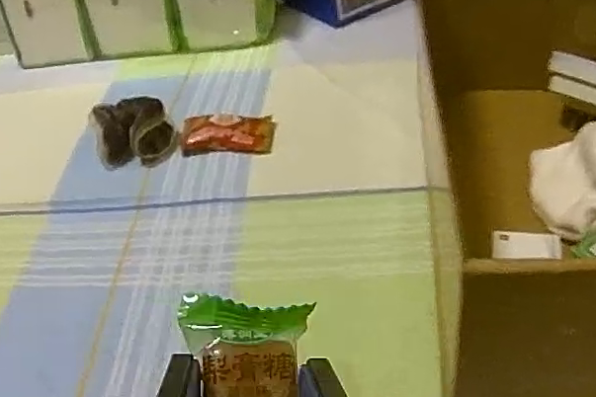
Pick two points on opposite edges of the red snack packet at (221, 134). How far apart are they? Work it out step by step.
Actual size ≈ 6.9 cm
Edges: (181, 135), (272, 133)
Size in pixels = sqrt((272 - 181)^2 + (135 - 133)^2) = 91 px
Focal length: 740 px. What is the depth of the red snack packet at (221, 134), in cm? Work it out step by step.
Distance from the camera = focal length * actual size / size in pixels = 740 * 6.9 / 91 = 56.1 cm
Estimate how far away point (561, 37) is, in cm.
51.9
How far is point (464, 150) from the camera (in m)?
0.507
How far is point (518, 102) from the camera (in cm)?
54.4
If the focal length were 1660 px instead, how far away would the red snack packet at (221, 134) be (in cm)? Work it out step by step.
Distance from the camera = focal length * actual size / size in pixels = 1660 * 6.9 / 91 = 125.9 cm
